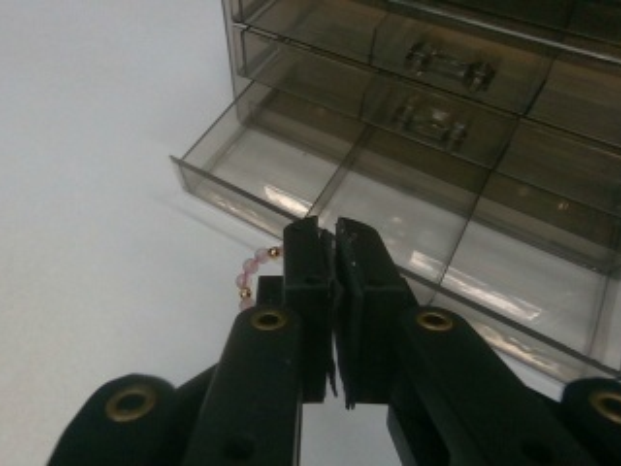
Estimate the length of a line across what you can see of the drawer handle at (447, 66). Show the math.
Real size ≈ 3.6 cm
Opposite edges: (409, 53), (491, 81)
Size in pixels = sqrt((491 - 409)^2 + (81 - 53)^2) = 87 px
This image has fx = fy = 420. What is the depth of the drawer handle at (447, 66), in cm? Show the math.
Depth = focal length * real size / size in pixels = 420 * 3.6 / 87 = 17.4 cm
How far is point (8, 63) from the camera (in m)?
0.322
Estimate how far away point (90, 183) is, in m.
0.255
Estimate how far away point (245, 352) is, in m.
0.064
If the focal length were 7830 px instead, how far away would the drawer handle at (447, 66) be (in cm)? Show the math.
Depth = focal length * real size / size in pixels = 7830 * 3.6 / 87 = 324.0 cm
